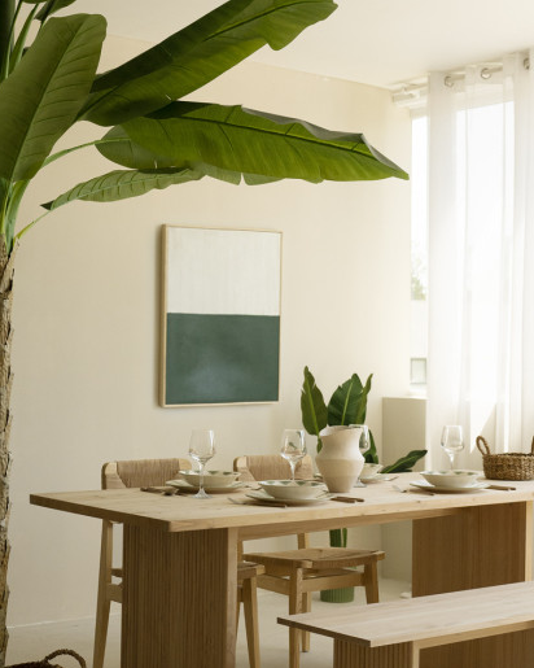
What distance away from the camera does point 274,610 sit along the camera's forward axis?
5.48 meters

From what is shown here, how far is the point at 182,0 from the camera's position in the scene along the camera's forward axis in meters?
4.90

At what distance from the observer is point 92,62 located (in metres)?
2.64

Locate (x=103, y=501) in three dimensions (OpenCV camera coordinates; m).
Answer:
(-0.50, 0.51, 3.44)

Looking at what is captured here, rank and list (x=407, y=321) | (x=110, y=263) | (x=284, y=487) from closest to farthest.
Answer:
(x=284, y=487), (x=110, y=263), (x=407, y=321)

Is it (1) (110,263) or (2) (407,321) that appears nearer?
(1) (110,263)

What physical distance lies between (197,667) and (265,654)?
1317 mm

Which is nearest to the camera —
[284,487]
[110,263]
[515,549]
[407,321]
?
[284,487]

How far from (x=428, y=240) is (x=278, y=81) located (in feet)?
3.73

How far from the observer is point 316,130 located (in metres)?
3.06

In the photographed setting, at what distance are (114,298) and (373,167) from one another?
8.01 ft

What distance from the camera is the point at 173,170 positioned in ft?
11.1

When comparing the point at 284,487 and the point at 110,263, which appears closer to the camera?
the point at 284,487

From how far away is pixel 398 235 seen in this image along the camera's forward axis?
6458 mm

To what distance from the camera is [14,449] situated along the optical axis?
5071 mm

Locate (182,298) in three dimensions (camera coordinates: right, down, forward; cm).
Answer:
(-41, -17, 558)

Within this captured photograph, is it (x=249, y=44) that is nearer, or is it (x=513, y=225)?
(x=249, y=44)

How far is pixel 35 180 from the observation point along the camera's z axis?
5.11m

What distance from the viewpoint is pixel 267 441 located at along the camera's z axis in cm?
588

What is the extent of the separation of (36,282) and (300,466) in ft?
5.16

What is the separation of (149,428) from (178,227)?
99 centimetres

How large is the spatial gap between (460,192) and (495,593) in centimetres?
279

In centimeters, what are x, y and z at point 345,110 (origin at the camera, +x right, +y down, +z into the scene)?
(43, -121, 623)
